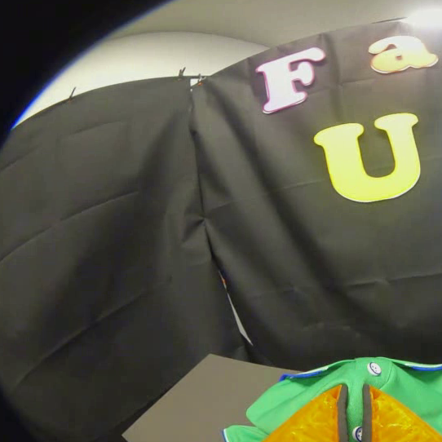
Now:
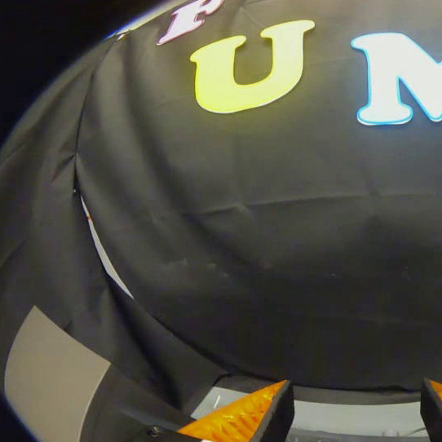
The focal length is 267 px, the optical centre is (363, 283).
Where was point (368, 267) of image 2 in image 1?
out of view
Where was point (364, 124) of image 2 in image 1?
out of view
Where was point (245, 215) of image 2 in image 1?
[385, 286]
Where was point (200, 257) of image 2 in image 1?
[340, 319]
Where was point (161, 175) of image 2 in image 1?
[303, 251]
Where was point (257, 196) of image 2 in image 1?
[395, 271]
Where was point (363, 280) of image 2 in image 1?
out of view
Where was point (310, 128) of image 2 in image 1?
[432, 219]
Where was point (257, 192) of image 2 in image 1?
[395, 269]
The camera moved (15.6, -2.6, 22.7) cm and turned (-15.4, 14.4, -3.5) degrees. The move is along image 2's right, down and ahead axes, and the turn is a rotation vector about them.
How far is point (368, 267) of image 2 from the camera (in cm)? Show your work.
In image 1: out of view, so can't triangulate
Estimated depth ≈ 67.1 cm
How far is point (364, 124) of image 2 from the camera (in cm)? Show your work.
In image 1: out of view, so can't triangulate
Estimated depth ≈ 46.9 cm
